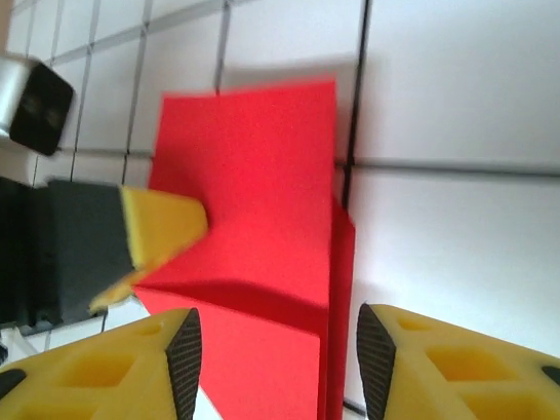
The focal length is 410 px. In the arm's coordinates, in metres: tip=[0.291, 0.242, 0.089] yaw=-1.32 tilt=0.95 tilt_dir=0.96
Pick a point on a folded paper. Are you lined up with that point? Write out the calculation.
Folded paper: pixel (250, 184)
Going straight down, the gripper lands at: (425, 299)
Error right in the picture ≈ -0.064 m
Error up in the picture ≈ 0.049 m
Picture right, in the arm's axes = (cos(yaw), sin(yaw)) = (cos(-1.32), sin(-1.32)) = (0.248, -0.969)
Picture up, in the arm's axes = (-sin(yaw), cos(yaw)) = (0.969, 0.248)
Move = error right × picture right + error up × picture up = -0.064 × (0.248, -0.969) + 0.049 × (0.969, 0.248) = (0.032, 0.074) m
Goal = tip + move = (0.291, 0.242) + (0.032, 0.074) = (0.323, 0.316) m
Distance to move = √(0.032² + 0.074²) = 0.081 m
Lined up (within 0.02 m)? 0.081 ≥ 0.02, so no
